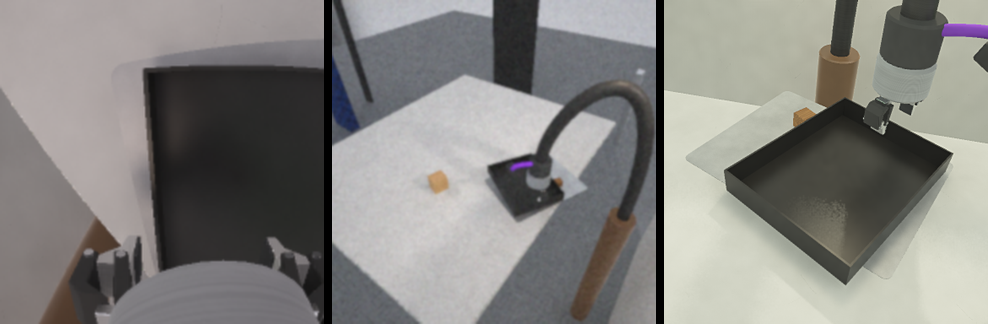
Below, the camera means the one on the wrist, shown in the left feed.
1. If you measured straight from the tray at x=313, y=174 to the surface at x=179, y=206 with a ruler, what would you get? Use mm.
98 mm
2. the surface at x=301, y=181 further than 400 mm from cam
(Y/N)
N
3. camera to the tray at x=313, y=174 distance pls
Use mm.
191 mm
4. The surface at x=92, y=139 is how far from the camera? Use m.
0.199 m
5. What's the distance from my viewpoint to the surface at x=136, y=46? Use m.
0.179 m
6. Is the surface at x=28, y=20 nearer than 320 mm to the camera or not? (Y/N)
Y
